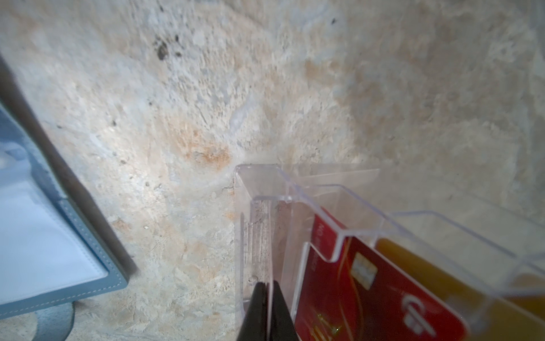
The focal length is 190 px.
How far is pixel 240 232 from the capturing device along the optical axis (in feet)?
0.38

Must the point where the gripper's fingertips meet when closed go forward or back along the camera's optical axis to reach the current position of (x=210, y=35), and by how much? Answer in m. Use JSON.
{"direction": "back", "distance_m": 0.018}

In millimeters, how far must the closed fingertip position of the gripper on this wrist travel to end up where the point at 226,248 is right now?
37

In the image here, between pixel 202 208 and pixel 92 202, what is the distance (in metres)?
0.05

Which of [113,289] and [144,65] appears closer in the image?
[144,65]

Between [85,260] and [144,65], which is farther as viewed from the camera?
[85,260]

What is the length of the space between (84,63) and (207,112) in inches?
1.85

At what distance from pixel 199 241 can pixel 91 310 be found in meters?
0.09

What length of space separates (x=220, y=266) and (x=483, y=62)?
0.595 ft

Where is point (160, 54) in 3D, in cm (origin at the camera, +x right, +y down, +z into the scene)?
(-4.1, -4.8, 7.6)

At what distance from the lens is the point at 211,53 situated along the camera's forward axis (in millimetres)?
79

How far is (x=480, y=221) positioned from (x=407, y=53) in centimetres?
14.7

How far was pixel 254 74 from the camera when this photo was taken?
8.4 centimetres

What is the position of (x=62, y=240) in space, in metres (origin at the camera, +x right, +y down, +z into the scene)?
(-0.098, 0.026, 0.093)

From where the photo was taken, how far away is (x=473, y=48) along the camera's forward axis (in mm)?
95

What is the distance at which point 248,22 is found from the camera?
76mm

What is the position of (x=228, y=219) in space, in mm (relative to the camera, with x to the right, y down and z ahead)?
(-20, 20, 113)

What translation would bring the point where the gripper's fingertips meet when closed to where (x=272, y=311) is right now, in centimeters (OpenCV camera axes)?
(0.4, -0.7, -2.5)

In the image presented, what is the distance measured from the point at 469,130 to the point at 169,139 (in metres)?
0.17

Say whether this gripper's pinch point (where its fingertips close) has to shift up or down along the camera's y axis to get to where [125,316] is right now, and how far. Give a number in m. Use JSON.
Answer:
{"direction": "down", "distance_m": 0.036}

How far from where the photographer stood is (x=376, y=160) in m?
0.11

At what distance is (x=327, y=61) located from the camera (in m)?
0.09

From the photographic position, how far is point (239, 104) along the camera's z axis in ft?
0.29

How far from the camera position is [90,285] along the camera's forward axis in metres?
0.11

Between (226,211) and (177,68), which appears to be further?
(226,211)
